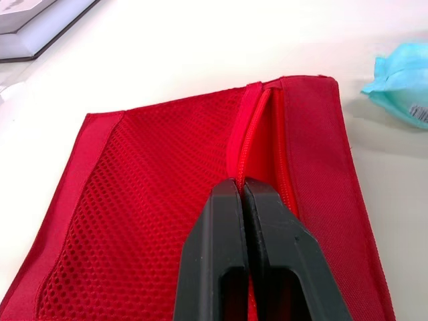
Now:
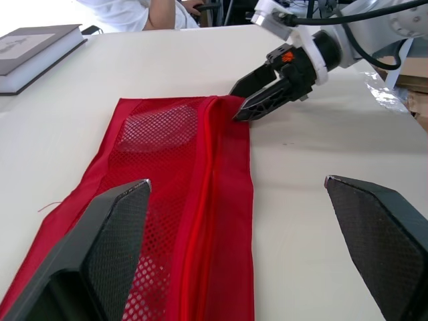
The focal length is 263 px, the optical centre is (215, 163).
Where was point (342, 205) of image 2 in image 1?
on the gripper
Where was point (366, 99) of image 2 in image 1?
out of view
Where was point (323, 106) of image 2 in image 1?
out of view
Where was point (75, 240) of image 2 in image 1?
on the gripper
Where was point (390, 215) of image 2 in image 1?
on the gripper
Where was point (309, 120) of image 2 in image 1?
out of view
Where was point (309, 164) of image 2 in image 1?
out of view
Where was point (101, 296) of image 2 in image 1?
on the gripper
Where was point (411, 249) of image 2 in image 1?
on the gripper
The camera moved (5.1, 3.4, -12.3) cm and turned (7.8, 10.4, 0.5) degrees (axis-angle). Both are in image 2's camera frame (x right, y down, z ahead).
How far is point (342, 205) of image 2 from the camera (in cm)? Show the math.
Match in image 1: it moves with the camera, so can't triangulate
Depth by eye: about 9.1 cm
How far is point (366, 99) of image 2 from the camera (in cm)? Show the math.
Match in image 1: out of view, so can't triangulate
Depth by eye: about 33.4 cm
